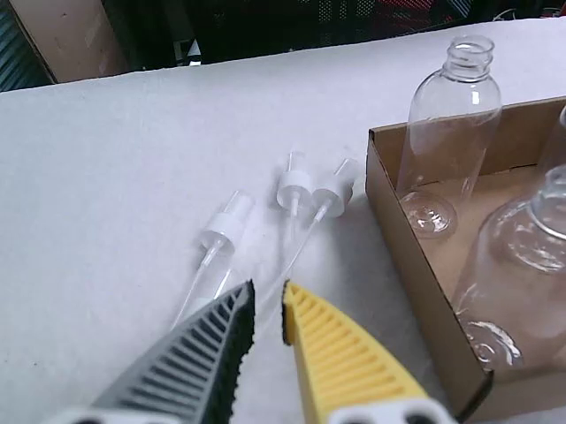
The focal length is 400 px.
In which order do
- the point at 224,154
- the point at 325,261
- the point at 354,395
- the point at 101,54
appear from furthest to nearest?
1. the point at 101,54
2. the point at 224,154
3. the point at 325,261
4. the point at 354,395

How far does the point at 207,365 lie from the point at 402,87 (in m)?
0.347

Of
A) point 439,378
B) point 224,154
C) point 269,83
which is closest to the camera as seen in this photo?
point 439,378

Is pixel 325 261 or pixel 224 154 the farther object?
pixel 224 154

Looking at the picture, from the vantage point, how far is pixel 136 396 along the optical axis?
8.1 cm

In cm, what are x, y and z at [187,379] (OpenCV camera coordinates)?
(-2.1, 3.6, 8.6)

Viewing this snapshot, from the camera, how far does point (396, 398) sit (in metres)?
0.080

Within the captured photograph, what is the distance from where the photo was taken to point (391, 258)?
0.237 m

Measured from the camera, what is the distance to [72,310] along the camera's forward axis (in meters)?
0.233

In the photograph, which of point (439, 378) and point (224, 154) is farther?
point (224, 154)

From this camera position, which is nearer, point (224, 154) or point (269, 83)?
point (224, 154)

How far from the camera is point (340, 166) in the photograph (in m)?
0.302

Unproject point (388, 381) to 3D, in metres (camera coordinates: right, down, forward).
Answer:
(0.022, 0.035, 0.084)

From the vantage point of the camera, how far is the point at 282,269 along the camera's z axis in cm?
23.9

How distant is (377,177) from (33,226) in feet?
0.790

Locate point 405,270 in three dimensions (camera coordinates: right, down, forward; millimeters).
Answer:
(65, 31, 213)

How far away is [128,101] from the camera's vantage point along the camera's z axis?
402mm

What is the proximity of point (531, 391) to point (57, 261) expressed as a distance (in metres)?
0.267

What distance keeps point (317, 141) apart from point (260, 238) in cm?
11.3

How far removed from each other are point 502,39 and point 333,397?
455 millimetres

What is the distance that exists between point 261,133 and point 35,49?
107.5 centimetres

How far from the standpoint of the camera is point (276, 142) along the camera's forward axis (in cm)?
33.4

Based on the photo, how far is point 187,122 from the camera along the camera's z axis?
1.205 feet
